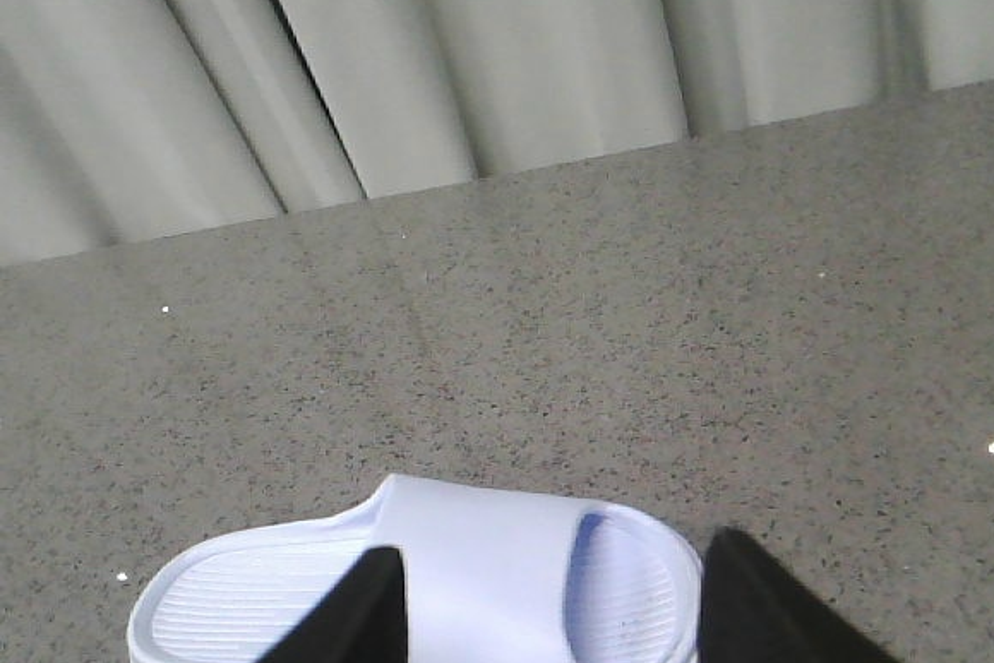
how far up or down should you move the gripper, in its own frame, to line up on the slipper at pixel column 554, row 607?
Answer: 10.7cm down
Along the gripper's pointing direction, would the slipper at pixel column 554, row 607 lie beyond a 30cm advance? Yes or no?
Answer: no
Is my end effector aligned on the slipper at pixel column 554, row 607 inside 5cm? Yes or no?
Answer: no
